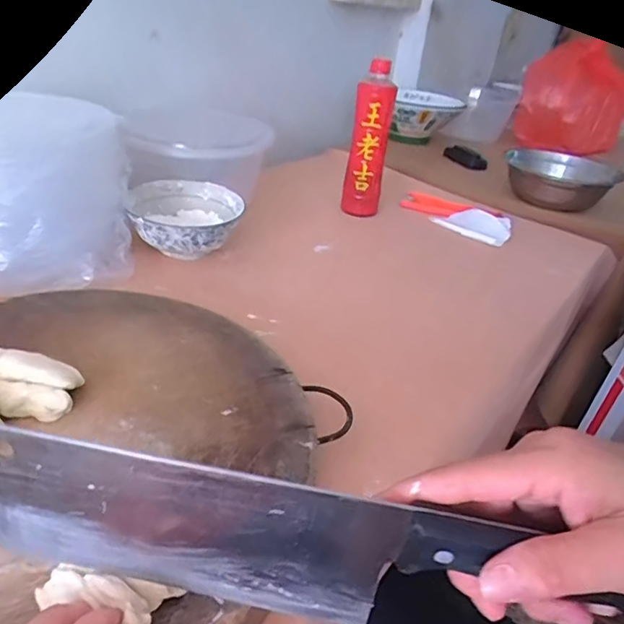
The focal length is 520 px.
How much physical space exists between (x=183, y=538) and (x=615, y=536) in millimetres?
171

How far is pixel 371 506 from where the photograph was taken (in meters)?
0.208

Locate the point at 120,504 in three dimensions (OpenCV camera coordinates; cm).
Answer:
(-8.2, 8.2, 22.2)

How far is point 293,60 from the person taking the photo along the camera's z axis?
3.564 feet

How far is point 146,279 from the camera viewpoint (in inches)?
23.18

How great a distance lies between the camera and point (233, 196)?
2.279 feet

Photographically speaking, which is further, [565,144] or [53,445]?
[565,144]

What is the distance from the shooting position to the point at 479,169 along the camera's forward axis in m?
1.092

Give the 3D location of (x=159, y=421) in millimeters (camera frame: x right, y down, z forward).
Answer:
(-107, 77, 364)

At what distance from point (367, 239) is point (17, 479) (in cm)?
67.3

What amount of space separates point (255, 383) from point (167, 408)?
0.069 m

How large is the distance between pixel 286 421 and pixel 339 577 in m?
0.154

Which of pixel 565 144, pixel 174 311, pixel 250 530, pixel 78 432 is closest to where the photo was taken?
pixel 250 530

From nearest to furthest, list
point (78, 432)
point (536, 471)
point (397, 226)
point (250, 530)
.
point (536, 471)
point (250, 530)
point (78, 432)
point (397, 226)

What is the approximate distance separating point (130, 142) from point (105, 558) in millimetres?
552

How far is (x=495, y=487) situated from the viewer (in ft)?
0.669

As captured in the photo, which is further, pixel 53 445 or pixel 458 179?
pixel 458 179

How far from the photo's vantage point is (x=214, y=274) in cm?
61.7

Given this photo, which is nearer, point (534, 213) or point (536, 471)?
point (536, 471)

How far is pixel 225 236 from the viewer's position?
2.064ft

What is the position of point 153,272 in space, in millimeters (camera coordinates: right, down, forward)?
(-184, -46, 601)

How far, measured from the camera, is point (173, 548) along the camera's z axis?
9.08 inches

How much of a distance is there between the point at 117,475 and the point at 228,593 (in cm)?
7.9
